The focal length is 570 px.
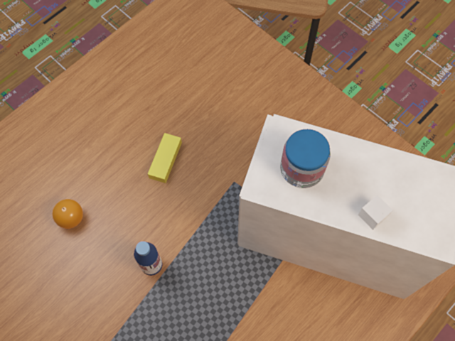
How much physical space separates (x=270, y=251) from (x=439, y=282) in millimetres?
423

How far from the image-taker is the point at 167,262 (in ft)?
4.67

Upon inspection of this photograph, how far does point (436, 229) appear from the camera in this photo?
1095 millimetres

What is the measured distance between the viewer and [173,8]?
68.27 inches

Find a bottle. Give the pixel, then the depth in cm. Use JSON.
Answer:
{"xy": [148, 258], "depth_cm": 129.9}

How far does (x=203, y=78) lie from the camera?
5.362 feet

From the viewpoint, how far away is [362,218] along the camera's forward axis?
43.23 inches

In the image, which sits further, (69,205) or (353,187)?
(69,205)

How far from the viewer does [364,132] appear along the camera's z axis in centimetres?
156.3

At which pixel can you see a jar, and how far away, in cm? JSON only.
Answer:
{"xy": [305, 158], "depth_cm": 105.0}

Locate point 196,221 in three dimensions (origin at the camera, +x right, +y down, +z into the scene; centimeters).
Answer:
(-7.9, 13.0, 146.5)

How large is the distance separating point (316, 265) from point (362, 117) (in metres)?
0.46

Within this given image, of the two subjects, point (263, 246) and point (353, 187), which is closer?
point (353, 187)

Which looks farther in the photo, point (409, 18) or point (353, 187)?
point (409, 18)

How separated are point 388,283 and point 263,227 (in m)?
0.33

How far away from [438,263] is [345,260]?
22.3cm

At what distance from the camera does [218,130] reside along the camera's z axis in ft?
5.14

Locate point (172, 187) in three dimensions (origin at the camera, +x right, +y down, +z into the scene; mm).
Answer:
(-145, 44, 1502)

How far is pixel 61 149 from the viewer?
1548 mm
